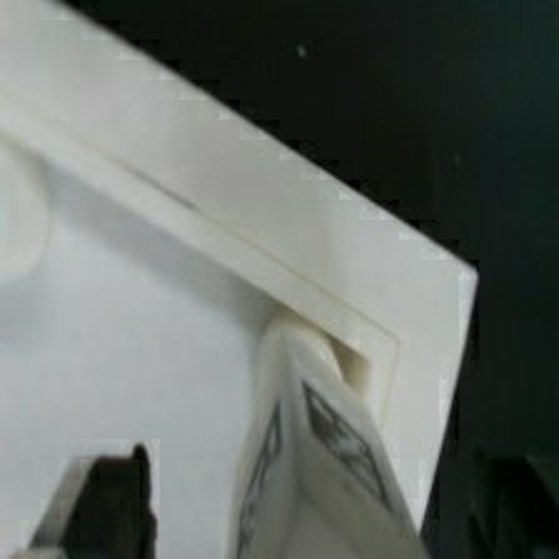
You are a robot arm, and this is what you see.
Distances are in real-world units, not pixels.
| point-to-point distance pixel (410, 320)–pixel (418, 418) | 1.9 cm |
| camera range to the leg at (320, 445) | 8.4 cm |
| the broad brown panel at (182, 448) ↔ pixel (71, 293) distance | No broad brown panel in this image |
